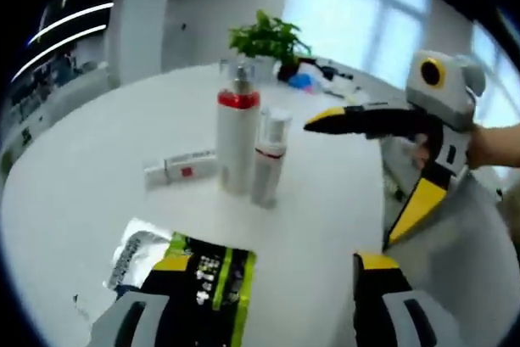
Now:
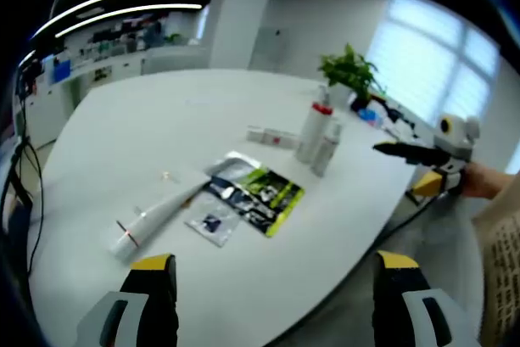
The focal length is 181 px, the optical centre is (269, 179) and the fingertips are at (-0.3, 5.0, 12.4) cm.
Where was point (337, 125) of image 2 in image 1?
[274, 124]
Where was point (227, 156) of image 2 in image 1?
[127, 235]
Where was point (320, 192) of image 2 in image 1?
[277, 236]
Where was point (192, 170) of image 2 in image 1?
[95, 286]
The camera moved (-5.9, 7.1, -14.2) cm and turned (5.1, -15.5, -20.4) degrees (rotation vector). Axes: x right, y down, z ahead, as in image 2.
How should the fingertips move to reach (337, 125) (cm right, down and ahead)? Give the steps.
In image 1: (274, 124)
Lens distortion: too large to triangulate
Estimated depth: about 29.6 cm
Right of the camera: about 12.2 cm
Down from the camera: about -9.5 cm
From the fingertips = (right, down, depth) - fingertips = (12.2, -9.5, 29.6) - (-0.3, 5.0, 12.4) = (12.5, -14.5, 17.2) cm
Between the fingers? no
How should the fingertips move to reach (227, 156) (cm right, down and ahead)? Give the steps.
In image 1: (127, 235)
Lens distortion: significant, but it mostly cancels in the depth
Without the rotation = (127, 235) rotated by (-5.1, 15.5, 20.4) degrees = (180, 204)
Disparity in y = 204 - 156 = 48 px
Pixels from centre = 204 - 179 = 25 px
Depth = (focal length * move down - pixels from centre * move ahead) / disparity = (181 * 7.1 - 25 * (-14.2)) / 48 = (1285.1 - (-355)) / 48 = 1640.1 / 48 = 34.2 cm
Right of the camera = (x - centre x) * depth / focal length = (227 - 269) * 34.2 / 181 = -7.9 cm
Down from the camera = (y - centre y) * depth / focal length = (156 - 179) * 34.2 / 181 = -4.3 cm
From the fingertips = (right, down, depth) - fingertips = (-7.9, -4.3, 34.2) - (-0.3, 5.0, 12.4) = (-7.6, -9.3, 21.8) cm
Between the fingers? no
